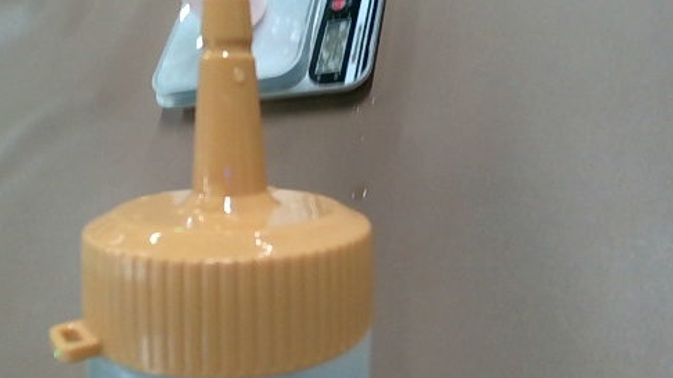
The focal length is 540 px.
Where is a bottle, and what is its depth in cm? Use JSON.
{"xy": [222, 331], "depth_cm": 7.9}
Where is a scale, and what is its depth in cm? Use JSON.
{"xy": [315, 47], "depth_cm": 43.6}
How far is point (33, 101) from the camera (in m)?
0.612
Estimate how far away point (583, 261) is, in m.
0.290
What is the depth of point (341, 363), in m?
0.090
